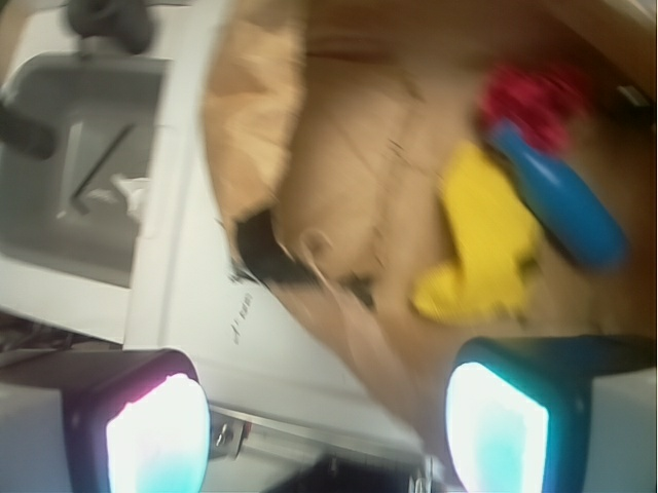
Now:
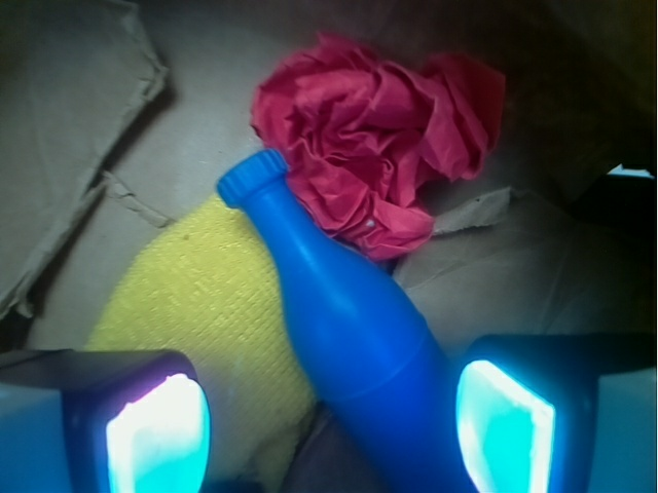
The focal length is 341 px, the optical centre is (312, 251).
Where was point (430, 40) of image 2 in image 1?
[552, 69]
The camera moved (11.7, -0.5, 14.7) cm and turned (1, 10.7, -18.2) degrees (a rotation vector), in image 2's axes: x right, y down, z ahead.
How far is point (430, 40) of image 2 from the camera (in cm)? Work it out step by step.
In image 1: (552, 69)
Lens distortion: too large to triangulate
Estimated depth ≈ 10.1 cm
